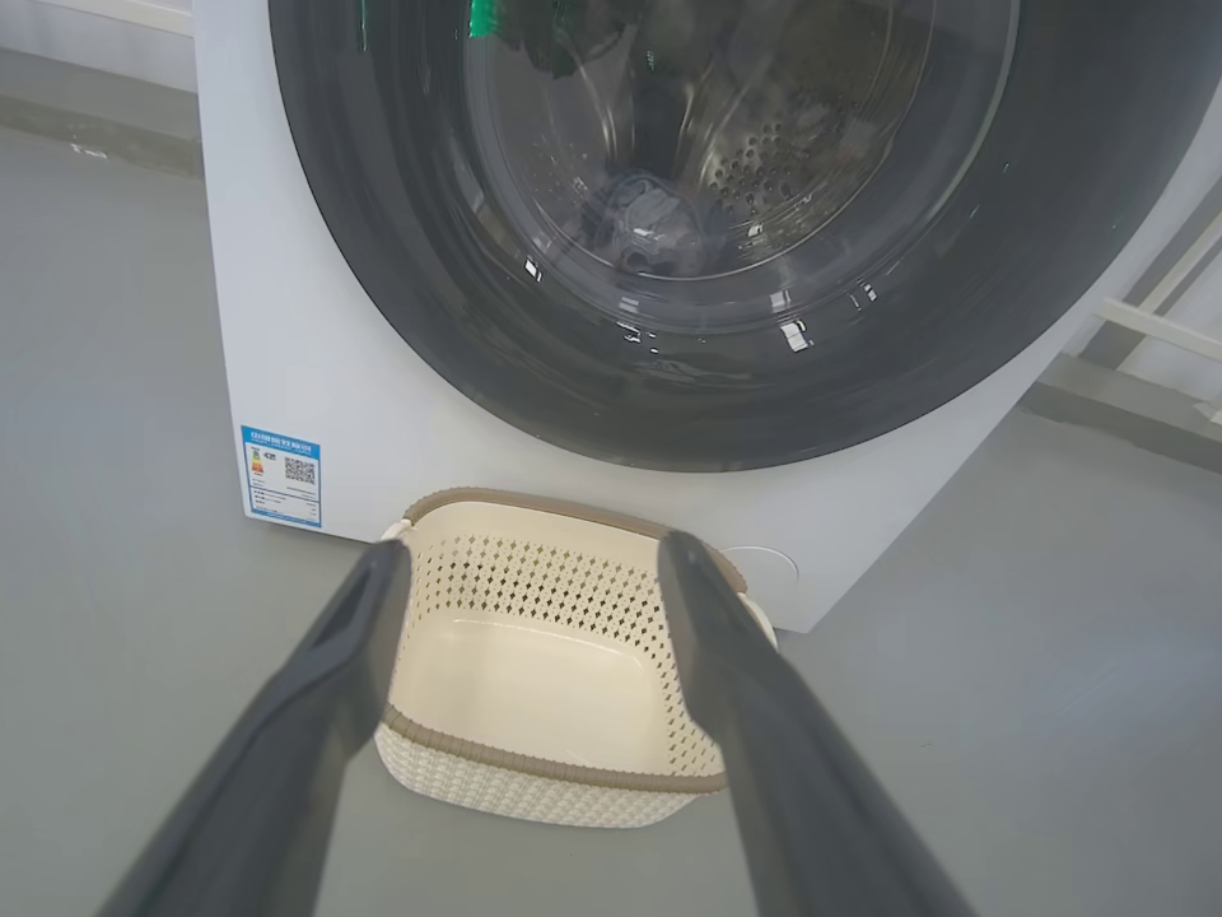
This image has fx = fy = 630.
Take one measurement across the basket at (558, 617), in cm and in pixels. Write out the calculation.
True span ≈ 23.4 cm
Endpoints: (546, 821), (565, 502)
Span in pixels = √((565 − 546)² + (821 − 502)²) = 320 px
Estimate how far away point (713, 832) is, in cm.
47.8
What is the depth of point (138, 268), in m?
0.86
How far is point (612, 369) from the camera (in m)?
0.42
